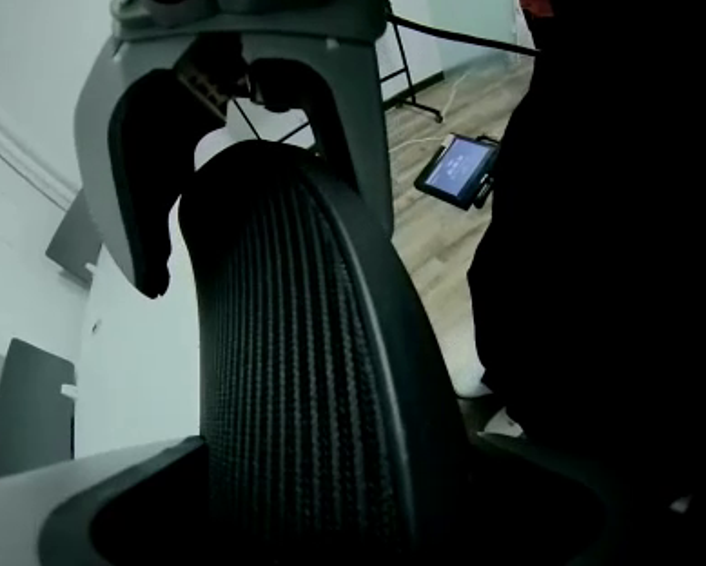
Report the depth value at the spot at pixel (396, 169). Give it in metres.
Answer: 1.84 metres.
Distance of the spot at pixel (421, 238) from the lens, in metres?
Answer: 1.49 metres.
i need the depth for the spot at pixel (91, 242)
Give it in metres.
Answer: 1.04 metres.
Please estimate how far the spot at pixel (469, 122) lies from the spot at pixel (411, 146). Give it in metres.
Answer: 0.50 metres.
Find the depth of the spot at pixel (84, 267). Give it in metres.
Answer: 0.92 metres.
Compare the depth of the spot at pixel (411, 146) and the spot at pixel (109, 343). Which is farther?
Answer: The spot at pixel (411, 146).
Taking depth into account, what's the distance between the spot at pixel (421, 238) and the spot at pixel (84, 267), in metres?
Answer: 1.69 metres.
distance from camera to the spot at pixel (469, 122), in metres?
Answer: 1.86 metres.
